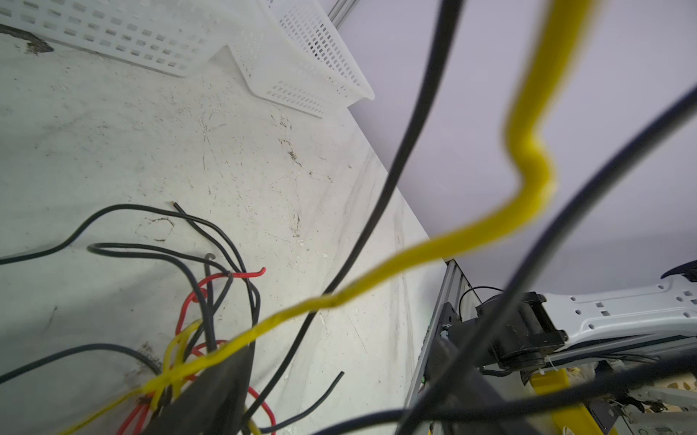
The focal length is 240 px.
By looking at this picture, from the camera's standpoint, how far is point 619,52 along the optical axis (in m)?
0.469

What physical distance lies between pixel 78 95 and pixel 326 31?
46.8 cm

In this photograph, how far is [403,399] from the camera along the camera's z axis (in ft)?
0.927

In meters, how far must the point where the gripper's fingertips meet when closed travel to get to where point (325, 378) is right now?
0.160

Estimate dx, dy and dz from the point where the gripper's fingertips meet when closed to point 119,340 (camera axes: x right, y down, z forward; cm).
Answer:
(-12.8, 1.8, 4.8)

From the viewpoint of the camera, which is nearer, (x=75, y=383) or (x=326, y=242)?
(x=75, y=383)

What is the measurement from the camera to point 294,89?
1.229 feet

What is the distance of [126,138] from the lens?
20.2cm

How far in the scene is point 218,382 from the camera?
7.1 centimetres

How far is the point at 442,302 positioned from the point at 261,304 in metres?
0.399

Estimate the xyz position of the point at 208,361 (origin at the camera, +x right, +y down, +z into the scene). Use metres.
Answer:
(-0.068, 0.071, 0.125)

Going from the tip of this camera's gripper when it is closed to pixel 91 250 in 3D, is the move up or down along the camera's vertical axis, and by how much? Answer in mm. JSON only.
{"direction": "up", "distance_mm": 30}

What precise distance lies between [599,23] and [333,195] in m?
0.590

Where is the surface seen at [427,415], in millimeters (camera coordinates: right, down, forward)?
(27, 60, 78)

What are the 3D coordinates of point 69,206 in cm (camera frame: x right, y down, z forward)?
(-17.3, -0.4, 15.6)

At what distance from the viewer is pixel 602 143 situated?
503 millimetres

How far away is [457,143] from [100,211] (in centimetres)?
67.3

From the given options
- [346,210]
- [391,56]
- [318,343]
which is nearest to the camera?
[318,343]

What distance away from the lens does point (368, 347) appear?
0.282 m

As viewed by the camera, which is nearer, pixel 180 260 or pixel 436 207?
pixel 180 260

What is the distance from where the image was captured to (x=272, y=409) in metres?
0.181

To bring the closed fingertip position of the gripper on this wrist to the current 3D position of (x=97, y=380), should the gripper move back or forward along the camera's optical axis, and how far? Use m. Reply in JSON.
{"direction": "forward", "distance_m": 0.035}

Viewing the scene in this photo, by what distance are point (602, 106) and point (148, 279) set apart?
77.4 cm

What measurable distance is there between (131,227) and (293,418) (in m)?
0.179

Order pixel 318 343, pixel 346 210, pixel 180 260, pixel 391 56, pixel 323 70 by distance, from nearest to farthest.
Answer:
pixel 180 260 < pixel 318 343 < pixel 323 70 < pixel 346 210 < pixel 391 56

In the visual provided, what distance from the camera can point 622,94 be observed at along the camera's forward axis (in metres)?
0.479
